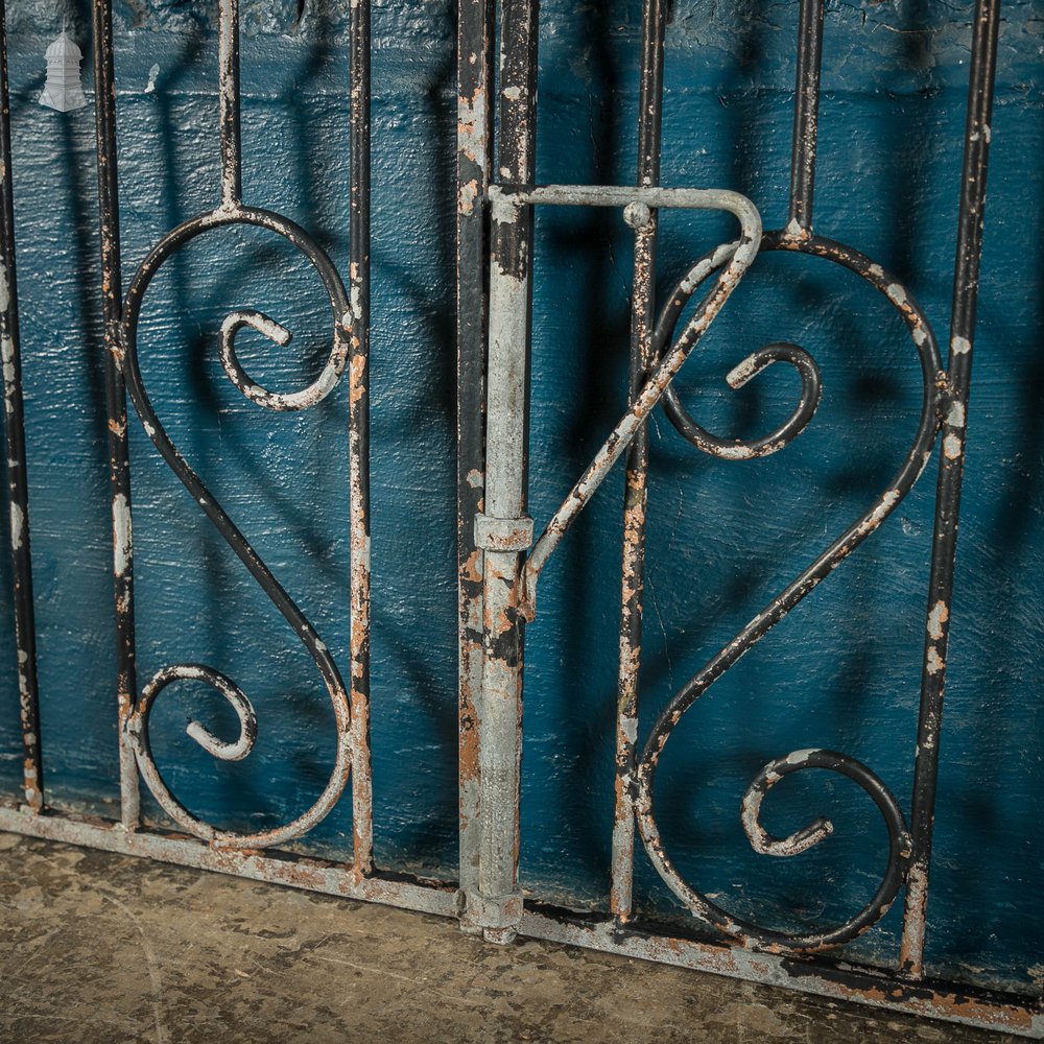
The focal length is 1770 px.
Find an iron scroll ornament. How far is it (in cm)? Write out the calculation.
Location: (789, 601)
Edge pixels: (763, 946), (826, 241)
Apparent size = √((826 - 763)² + (946 - 241)²) = 708 px
Physical size ≈ 43.0 cm
Depth = focal length · physical size / apparent size = 1770 · 43.0 / 708 = 107.5 cm
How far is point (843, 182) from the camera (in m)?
1.10
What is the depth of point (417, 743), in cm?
126.4
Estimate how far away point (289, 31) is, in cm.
118.6
